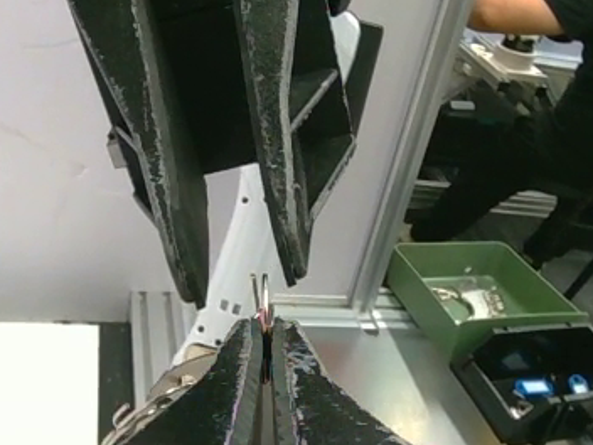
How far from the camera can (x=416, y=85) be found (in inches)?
31.28

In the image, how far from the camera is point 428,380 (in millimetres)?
858

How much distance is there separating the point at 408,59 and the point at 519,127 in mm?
1363

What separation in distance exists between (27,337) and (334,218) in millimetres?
374

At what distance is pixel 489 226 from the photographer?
2.77 metres

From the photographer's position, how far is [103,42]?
0.18 meters

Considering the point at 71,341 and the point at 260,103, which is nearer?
the point at 260,103

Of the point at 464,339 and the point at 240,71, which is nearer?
the point at 240,71

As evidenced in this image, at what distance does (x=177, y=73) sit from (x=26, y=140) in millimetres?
609

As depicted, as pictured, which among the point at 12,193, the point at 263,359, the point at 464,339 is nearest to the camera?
the point at 263,359

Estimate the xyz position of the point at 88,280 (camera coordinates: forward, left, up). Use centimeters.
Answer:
(86.5, 24.9, -7.0)

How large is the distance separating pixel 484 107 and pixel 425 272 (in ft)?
4.88

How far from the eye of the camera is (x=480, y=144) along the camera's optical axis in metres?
2.43

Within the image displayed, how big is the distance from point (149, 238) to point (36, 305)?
0.16 metres

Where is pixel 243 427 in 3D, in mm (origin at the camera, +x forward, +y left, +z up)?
(89, 7, -25)

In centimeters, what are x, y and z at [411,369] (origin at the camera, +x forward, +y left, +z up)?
(86.4, -13.6, -17.5)

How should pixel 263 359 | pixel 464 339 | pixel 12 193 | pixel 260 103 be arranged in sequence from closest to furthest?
1. pixel 263 359
2. pixel 260 103
3. pixel 12 193
4. pixel 464 339

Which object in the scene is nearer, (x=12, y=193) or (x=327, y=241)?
(x=12, y=193)

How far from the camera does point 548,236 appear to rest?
2.21 meters

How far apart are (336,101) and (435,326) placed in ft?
2.35

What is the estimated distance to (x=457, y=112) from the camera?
242.0 centimetres

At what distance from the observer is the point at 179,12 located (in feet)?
0.67

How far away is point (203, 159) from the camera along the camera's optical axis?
0.711 ft
